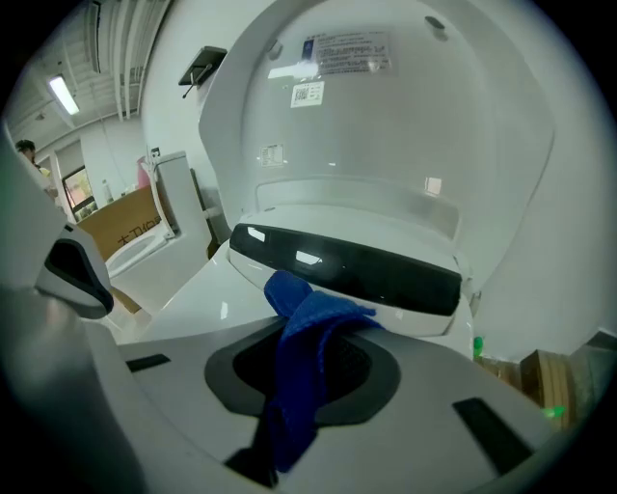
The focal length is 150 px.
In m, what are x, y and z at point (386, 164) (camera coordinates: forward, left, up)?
(0.155, -0.098, 0.101)

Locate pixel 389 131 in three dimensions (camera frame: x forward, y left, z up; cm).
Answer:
(13.7, -10.1, 14.0)

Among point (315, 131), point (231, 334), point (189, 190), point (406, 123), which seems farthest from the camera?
point (189, 190)

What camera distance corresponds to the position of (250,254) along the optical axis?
0.194 m

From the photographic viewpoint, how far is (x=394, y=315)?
4.67 inches

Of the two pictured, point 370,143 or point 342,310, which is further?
point 370,143

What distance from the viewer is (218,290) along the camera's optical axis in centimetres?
19.3

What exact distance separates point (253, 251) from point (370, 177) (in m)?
0.186

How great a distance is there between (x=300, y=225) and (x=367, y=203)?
9.6 centimetres

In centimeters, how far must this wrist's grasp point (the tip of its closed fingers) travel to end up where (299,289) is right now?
1.9

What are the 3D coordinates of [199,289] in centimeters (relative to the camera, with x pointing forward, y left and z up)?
(19.3, 17.1, -7.0)

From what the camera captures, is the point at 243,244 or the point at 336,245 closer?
the point at 336,245

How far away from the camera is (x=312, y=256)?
15.9 centimetres

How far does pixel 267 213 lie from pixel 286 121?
157 millimetres

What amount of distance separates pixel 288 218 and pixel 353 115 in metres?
0.169

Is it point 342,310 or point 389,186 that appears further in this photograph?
point 389,186

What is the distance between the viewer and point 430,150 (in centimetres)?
12.2

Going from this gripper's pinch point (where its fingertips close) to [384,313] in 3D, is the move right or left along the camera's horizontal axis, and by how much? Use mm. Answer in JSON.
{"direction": "right", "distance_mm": 80}

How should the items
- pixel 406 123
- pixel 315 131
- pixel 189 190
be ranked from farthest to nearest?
pixel 189 190
pixel 315 131
pixel 406 123

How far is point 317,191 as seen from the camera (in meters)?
0.211

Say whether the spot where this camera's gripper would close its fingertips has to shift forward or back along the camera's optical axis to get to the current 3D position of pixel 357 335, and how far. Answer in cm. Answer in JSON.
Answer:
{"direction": "back", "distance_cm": 3.6}

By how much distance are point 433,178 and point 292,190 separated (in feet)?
0.656

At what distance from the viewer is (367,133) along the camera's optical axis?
151 millimetres

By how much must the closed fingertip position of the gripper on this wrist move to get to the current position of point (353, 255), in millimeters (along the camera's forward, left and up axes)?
(39, -54, 43)

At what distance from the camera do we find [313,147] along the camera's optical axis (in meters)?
0.187

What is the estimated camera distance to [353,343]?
0.208 ft

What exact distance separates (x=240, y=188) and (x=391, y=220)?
0.262m
